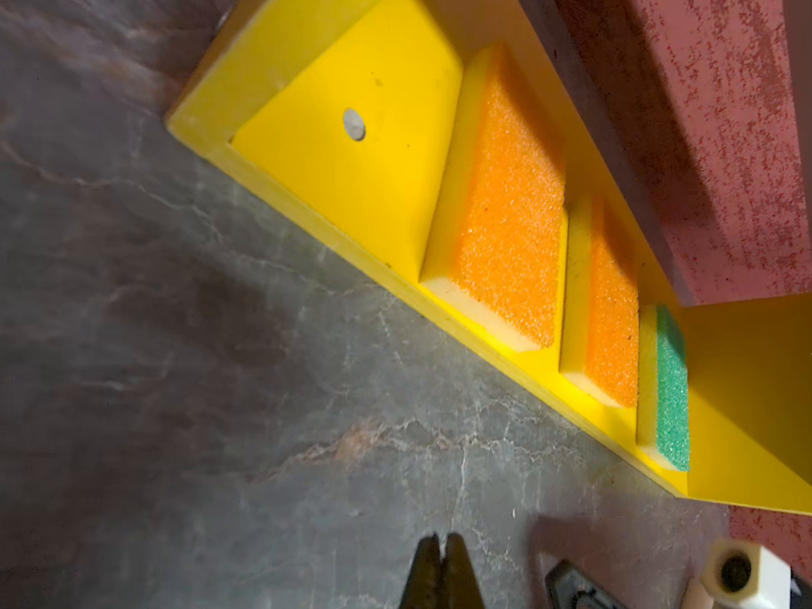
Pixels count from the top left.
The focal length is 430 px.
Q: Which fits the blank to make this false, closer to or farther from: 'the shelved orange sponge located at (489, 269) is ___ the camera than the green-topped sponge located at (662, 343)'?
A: Farther from.
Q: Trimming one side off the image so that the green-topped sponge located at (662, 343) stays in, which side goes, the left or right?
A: Left.
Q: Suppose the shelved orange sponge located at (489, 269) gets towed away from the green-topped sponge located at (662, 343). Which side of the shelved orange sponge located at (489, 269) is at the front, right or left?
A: Left.
